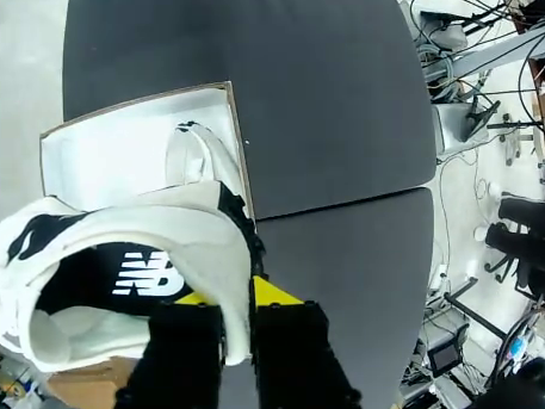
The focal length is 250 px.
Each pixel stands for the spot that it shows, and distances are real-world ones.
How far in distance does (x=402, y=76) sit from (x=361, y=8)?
15.6cm

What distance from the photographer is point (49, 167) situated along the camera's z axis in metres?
0.246

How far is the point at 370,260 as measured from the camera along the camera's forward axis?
17.38 inches

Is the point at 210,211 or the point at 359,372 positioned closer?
the point at 210,211

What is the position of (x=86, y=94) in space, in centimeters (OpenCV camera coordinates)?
(-32.0, -19.2, 31.9)

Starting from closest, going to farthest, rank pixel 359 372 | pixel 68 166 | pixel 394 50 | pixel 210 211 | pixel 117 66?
pixel 210 211 → pixel 68 166 → pixel 117 66 → pixel 394 50 → pixel 359 372

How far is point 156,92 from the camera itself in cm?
34.1

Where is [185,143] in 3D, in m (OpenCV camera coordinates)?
(-0.101, -0.071, 0.275)

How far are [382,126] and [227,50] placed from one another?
11.57 inches

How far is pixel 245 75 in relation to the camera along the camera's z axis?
1.172ft

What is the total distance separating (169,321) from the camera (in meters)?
0.075

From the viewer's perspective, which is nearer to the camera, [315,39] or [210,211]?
[210,211]

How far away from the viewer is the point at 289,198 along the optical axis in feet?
1.311

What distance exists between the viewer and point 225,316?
0.294 feet

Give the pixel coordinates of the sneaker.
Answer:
[105, 268]

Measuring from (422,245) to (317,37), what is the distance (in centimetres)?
44.7

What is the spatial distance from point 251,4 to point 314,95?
0.664 feet

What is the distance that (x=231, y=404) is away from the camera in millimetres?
473
